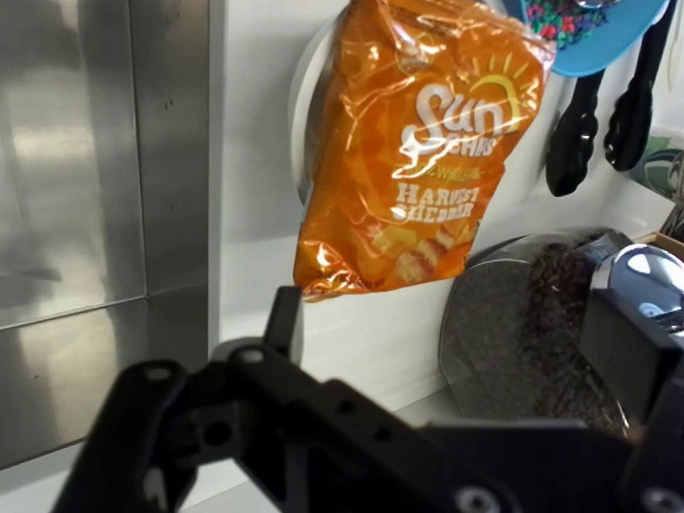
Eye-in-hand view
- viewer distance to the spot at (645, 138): 482 mm
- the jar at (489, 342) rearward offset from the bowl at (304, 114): 208 mm
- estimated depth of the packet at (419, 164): 249 mm
